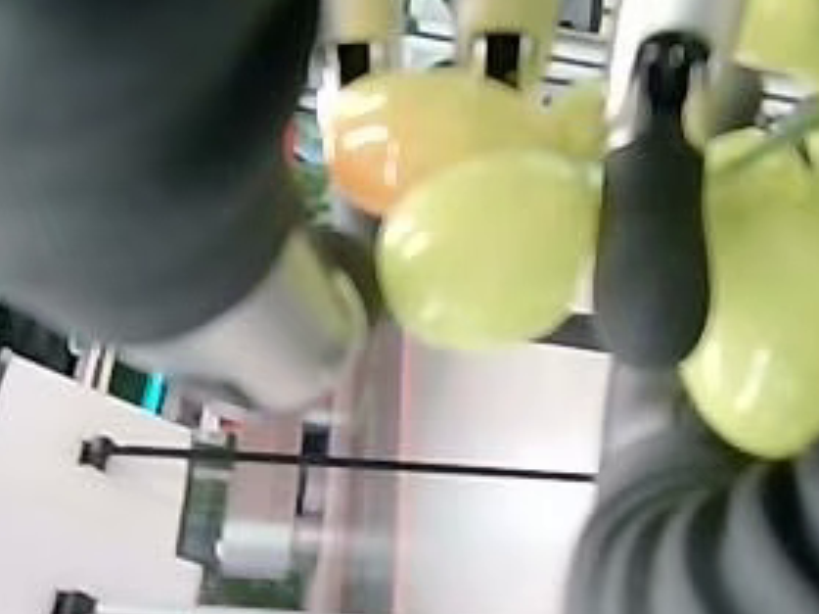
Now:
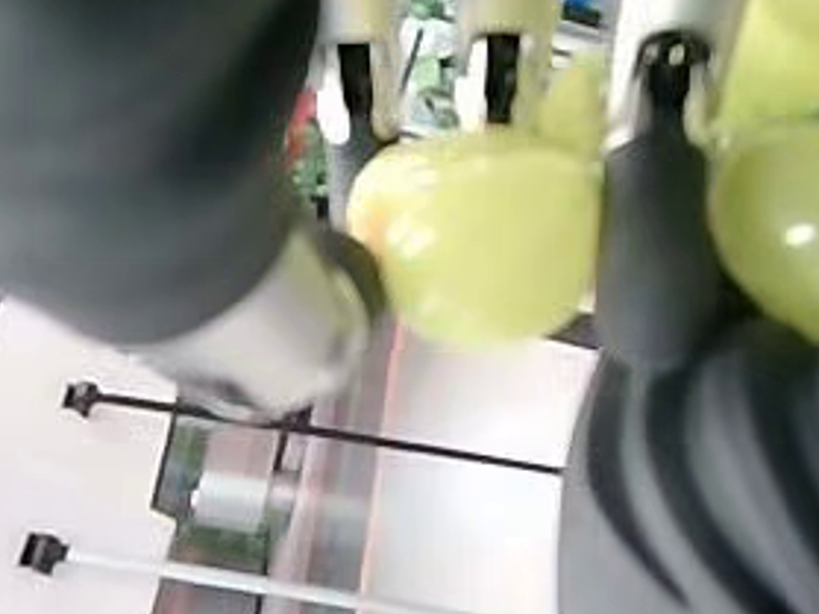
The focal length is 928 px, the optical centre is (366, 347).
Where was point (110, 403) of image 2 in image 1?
[126, 455]
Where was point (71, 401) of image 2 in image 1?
[88, 457]
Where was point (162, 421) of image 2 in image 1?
[180, 469]
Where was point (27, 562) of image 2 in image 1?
out of view
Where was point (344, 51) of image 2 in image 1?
on the gripper
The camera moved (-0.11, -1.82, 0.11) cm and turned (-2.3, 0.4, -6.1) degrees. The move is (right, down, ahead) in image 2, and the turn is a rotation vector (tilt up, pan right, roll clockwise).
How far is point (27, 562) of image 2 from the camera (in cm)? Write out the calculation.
Match in image 1: out of view, so can't triangulate
Depth ~ 110.5 cm
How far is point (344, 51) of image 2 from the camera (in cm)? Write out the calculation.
Match in image 1: it moves with the camera, so can't triangulate
Depth ~ 13.3 cm
